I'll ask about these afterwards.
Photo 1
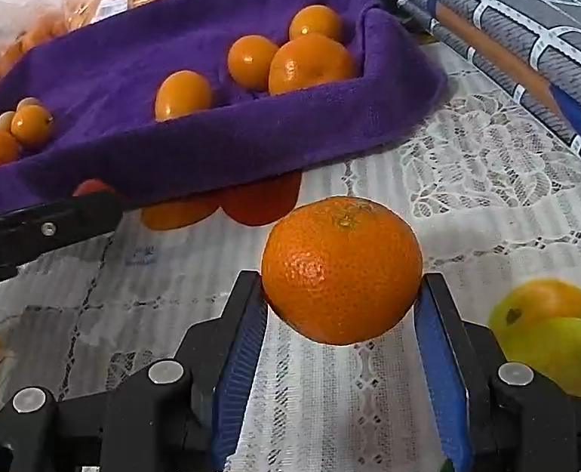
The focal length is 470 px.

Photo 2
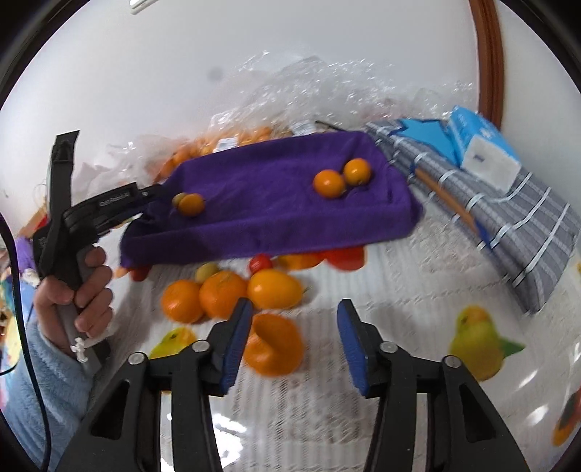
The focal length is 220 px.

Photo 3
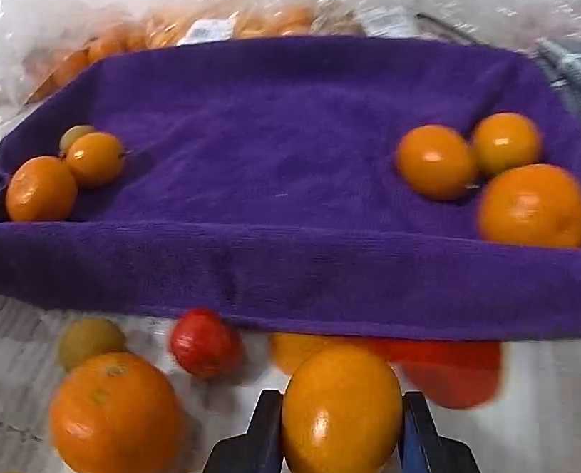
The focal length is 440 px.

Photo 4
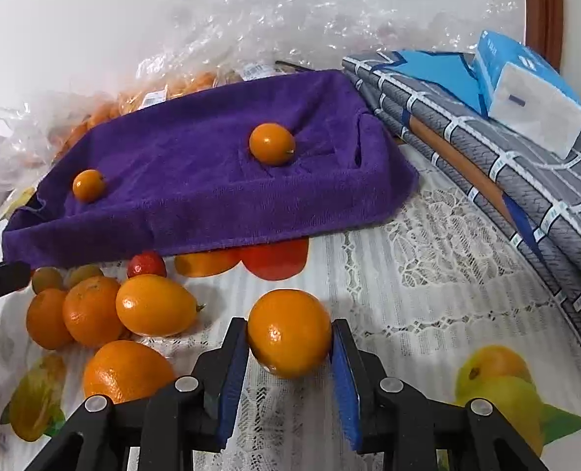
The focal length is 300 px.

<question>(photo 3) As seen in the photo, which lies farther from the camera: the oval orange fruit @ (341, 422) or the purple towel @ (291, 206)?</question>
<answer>the purple towel</answer>
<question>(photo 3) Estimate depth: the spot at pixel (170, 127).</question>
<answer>10.6 inches</answer>
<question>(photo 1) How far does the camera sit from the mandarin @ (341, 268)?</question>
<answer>4.1 inches</answer>
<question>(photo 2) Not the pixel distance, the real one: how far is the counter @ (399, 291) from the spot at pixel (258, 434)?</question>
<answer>5.9 inches</answer>
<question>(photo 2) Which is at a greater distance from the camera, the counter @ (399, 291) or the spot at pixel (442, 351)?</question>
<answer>the counter @ (399, 291)</answer>
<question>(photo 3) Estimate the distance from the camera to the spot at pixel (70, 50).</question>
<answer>14.2 inches</answer>
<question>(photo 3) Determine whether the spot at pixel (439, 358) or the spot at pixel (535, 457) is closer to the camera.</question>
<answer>the spot at pixel (535, 457)</answer>
